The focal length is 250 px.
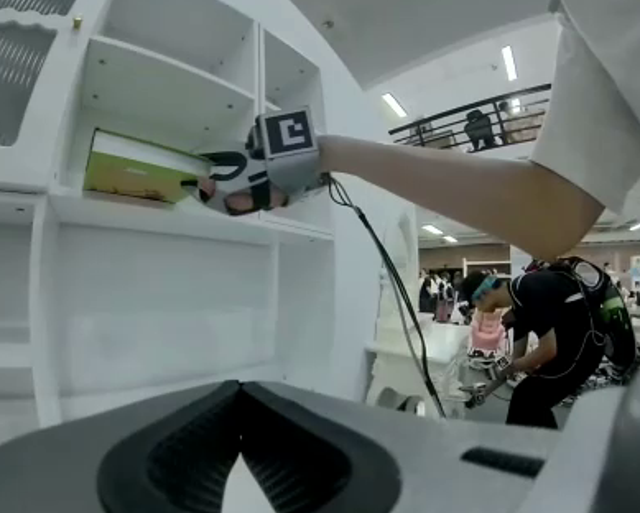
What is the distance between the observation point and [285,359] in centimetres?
82.5

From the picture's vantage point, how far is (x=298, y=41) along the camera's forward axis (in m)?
1.11

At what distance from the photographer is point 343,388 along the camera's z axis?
3.947 feet

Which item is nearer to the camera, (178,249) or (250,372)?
(178,249)

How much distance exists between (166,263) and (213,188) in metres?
0.44

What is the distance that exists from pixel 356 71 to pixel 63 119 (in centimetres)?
548.5

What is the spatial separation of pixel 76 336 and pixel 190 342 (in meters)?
0.30

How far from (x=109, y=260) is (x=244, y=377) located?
537mm

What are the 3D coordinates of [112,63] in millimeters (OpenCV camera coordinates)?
(-374, -403, 306)

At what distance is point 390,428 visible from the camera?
73mm

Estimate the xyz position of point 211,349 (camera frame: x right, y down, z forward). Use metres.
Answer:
(-0.307, 0.279, 0.651)

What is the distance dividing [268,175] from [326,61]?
152.6 cm

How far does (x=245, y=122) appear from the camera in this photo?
549 millimetres

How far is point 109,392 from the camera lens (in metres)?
0.40

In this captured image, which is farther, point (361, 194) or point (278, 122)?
point (361, 194)

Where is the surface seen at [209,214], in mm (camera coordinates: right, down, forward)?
(-202, -82, 429)

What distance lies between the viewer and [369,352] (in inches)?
56.28

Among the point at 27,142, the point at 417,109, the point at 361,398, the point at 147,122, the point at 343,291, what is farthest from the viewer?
the point at 417,109

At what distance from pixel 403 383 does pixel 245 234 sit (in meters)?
1.16

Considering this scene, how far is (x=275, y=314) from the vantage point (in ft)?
2.83

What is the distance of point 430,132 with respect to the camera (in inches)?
165.18

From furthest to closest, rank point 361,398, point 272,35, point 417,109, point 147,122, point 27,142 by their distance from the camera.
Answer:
point 417,109 → point 361,398 → point 272,35 → point 147,122 → point 27,142

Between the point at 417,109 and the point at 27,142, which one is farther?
the point at 417,109
